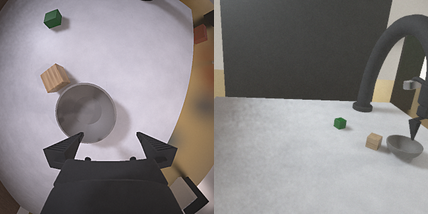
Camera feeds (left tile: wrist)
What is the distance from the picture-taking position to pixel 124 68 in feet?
0.582

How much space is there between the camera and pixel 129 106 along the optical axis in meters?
0.192

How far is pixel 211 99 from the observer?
1067 millimetres

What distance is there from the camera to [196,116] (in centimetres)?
111.0

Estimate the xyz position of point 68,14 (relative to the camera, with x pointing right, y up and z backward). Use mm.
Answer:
(-95, 217, -146)

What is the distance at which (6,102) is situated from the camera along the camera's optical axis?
0.591 ft

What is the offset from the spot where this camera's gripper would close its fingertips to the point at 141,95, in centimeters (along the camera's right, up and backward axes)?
(6.4, 6.2, -5.3)

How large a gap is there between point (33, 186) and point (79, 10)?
64.5 centimetres

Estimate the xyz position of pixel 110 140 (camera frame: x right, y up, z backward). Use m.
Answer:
(0.007, -0.071, -0.205)

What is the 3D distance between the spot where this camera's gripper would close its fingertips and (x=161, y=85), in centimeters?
14.9

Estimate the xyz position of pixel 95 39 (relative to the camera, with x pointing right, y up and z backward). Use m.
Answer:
(-0.024, 0.133, -0.165)

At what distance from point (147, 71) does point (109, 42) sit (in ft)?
0.315

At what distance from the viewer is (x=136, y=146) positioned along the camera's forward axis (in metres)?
0.211

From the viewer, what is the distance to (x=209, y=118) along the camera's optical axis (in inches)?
44.70

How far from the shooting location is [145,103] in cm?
19.2

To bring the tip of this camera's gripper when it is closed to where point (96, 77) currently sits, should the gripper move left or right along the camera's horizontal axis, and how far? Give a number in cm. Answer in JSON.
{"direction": "left", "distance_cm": 2.4}

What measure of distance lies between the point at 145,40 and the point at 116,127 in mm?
198

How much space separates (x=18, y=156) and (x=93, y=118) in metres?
0.323

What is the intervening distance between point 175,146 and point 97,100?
5.223ft

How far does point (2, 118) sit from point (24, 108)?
0.133 metres

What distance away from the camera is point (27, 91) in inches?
7.03
